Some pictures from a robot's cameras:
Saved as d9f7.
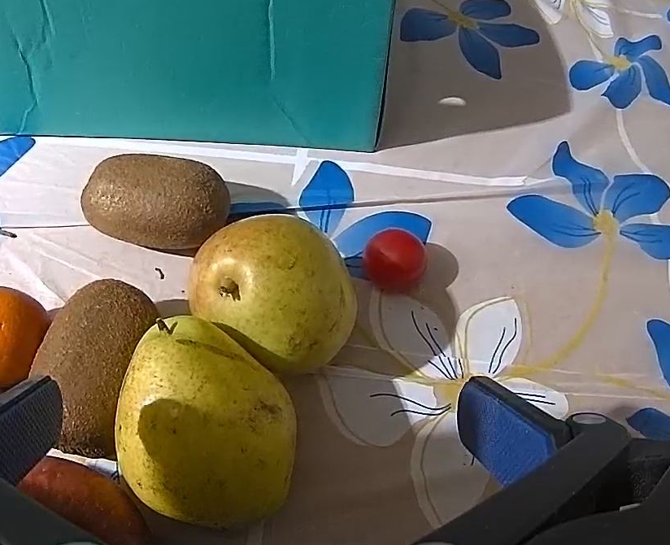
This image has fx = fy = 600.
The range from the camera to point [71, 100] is 28.0 centimetres.
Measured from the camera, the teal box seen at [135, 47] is 25.2 centimetres away.
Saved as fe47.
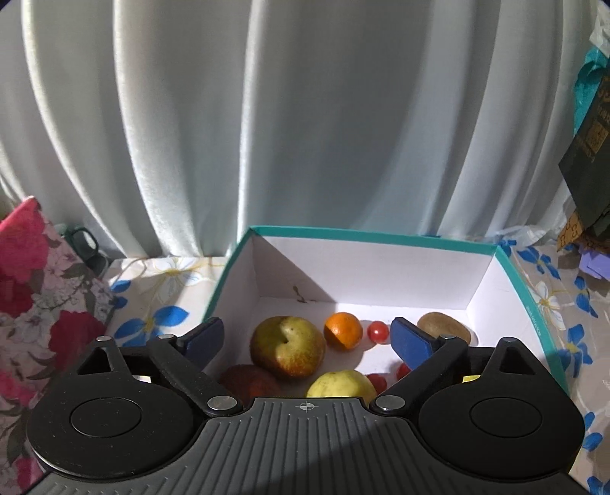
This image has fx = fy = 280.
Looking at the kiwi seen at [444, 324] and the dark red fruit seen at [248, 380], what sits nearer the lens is the dark red fruit.
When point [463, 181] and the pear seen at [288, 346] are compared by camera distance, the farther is point [463, 181].
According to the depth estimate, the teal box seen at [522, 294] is 22.1 centimetres from the camera.
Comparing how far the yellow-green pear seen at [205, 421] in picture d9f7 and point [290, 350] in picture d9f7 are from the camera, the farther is point [290, 350] in picture d9f7.
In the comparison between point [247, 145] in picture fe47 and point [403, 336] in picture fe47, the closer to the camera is point [403, 336] in picture fe47.
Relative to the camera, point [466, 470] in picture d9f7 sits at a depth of 22.3 centimetres.
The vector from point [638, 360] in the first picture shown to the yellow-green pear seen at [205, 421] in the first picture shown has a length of 19.6 centimetres.
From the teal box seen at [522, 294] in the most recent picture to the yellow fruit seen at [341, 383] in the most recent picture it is 19.7 centimetres.
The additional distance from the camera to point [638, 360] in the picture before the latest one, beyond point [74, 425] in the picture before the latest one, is 6.4 centimetres.
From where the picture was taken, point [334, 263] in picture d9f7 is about 21.1 centimetres away.
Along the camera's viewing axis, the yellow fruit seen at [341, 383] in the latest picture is 21.0 centimetres out.
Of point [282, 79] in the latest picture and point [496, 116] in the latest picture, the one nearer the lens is point [282, 79] in the latest picture.
